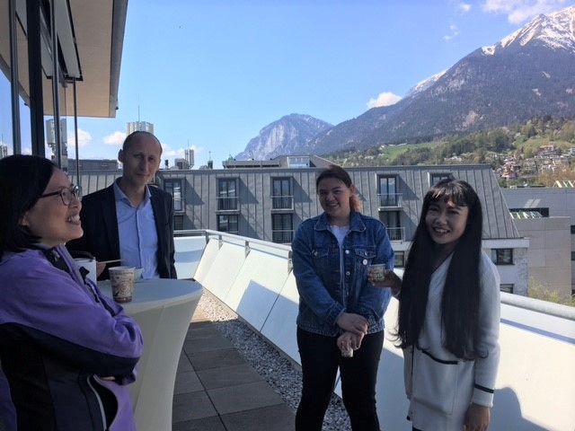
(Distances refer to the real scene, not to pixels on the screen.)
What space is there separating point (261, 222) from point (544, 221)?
2877cm

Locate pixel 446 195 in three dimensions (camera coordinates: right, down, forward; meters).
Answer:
(0.61, -0.08, 1.60)

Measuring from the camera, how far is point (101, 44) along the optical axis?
5066 mm

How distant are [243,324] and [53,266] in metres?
4.27

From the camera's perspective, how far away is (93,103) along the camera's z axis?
817 centimetres

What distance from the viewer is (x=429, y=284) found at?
1597 mm

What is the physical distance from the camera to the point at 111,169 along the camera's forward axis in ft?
91.2

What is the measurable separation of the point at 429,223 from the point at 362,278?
0.50 metres

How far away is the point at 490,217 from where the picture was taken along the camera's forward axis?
34.5 meters

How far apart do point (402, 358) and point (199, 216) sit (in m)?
30.9

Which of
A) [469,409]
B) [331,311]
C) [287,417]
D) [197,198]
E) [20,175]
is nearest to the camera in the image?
[20,175]

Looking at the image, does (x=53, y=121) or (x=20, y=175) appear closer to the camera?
(x=20, y=175)

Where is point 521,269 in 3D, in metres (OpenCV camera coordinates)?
(19.97, 4.64, 35.47)

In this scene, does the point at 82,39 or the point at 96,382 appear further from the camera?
the point at 82,39

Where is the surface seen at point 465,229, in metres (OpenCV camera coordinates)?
(0.69, 0.05, 1.60)

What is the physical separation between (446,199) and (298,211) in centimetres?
3140

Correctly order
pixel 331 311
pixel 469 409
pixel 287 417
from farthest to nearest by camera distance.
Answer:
pixel 287 417 → pixel 331 311 → pixel 469 409

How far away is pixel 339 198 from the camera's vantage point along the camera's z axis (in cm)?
207

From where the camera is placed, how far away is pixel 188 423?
2.84 m

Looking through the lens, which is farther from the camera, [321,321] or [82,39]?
[82,39]

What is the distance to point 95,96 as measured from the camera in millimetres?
7648

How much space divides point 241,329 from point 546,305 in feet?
12.3

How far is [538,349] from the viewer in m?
1.81
